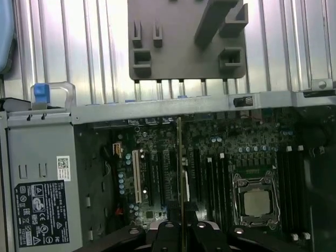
range pixel [149, 199] to pixel [188, 167] (inches) = 3
pixel [184, 49] camera depth (inches) = 15
camera distance difference pixel [188, 167] vs pixel [252, 96] (inches) = 6
distance pixel [218, 202] to pixel [252, 96] (inches) = 9
